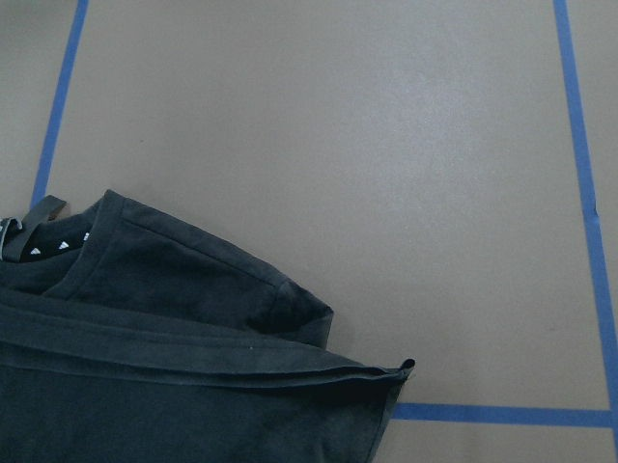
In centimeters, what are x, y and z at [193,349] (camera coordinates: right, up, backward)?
(-7.4, -7.6, -28.3)

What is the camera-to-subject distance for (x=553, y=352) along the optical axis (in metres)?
0.279

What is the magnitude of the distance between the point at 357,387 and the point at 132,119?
0.855 ft

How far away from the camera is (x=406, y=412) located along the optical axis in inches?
10.78

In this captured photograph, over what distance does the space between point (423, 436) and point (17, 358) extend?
0.261 metres

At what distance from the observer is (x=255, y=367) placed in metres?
0.275

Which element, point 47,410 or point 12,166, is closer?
point 47,410

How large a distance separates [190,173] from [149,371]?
0.142 m

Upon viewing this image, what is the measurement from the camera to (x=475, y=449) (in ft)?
0.870

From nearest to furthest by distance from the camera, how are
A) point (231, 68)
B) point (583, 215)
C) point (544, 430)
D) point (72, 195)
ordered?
point (544, 430) < point (583, 215) < point (72, 195) < point (231, 68)

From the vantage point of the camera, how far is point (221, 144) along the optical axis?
339mm

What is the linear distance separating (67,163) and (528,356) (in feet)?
1.163

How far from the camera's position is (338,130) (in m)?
0.335

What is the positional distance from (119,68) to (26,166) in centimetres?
10.6

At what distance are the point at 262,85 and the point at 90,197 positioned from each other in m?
0.156

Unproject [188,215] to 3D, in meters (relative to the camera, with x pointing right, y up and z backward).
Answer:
(-0.088, 0.010, -0.324)

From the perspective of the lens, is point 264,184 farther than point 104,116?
No

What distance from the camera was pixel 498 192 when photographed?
0.312 m

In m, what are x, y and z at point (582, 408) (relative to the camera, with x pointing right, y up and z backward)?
(0.164, -0.108, -0.268)

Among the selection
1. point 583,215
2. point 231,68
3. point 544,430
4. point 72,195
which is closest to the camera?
point 544,430

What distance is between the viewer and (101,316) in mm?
293

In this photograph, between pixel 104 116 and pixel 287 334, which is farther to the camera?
pixel 104 116

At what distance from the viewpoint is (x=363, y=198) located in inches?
12.52
